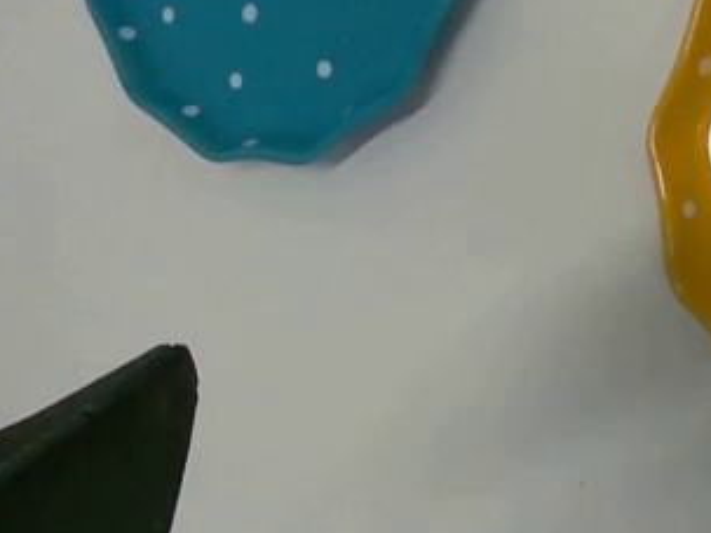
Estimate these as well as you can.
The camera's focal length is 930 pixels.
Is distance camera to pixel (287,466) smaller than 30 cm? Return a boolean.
False
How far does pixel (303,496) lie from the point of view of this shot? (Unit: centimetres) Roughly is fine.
43
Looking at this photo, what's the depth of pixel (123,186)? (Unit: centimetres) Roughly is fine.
46
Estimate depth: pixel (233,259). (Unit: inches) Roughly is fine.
17
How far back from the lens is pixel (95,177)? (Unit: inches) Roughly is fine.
19
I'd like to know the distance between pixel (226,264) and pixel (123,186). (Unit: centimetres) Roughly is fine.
7
